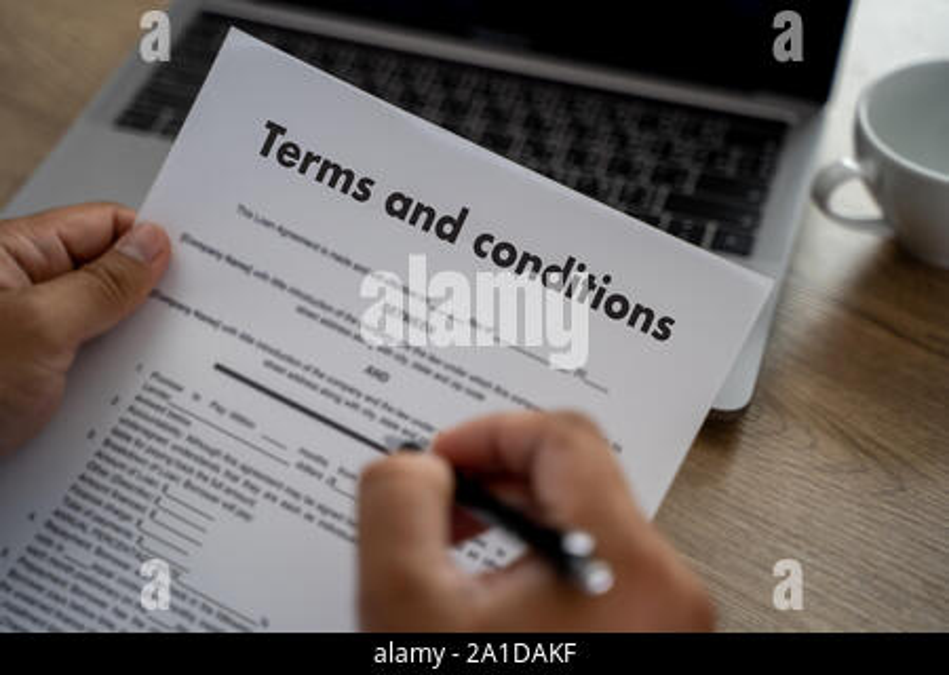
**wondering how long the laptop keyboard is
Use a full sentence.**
The overall length of the laptop keyboard works out to 28.0 cm.

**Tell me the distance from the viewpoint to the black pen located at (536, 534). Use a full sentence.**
Measured from the camera, the black pen located at (536, 534) is 42.5 cm away.

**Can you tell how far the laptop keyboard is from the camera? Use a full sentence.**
The laptop keyboard appears at a camera distance of 70.9 cm.

